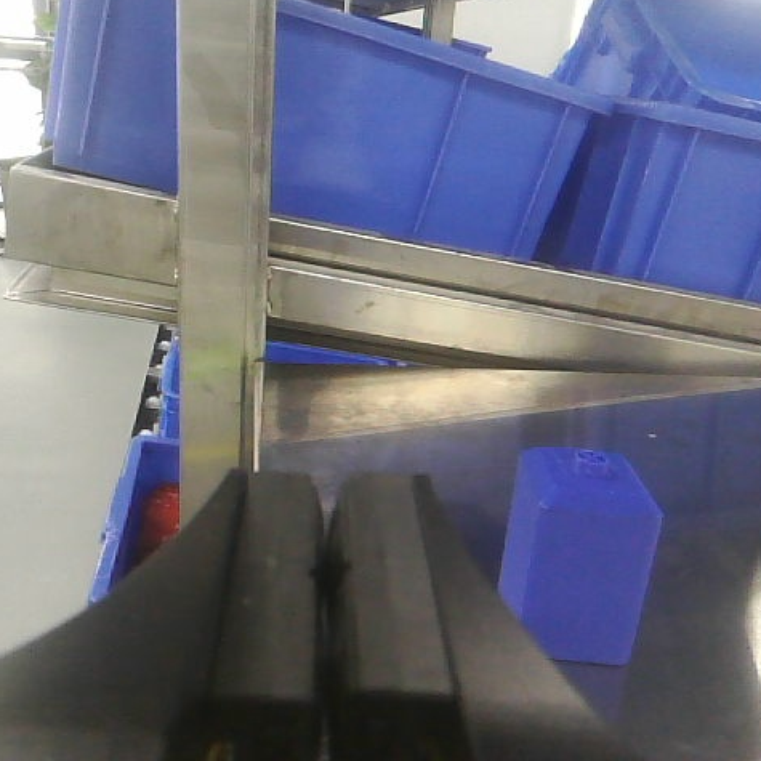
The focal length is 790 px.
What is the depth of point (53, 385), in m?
2.193
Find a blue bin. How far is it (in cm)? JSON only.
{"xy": [692, 199], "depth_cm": 67.6}
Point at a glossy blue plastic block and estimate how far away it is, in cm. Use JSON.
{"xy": [154, 457], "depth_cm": 118.9}
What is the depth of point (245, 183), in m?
0.552
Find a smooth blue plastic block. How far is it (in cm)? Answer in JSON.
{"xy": [585, 519], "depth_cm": 29.4}
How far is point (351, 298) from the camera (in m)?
0.597
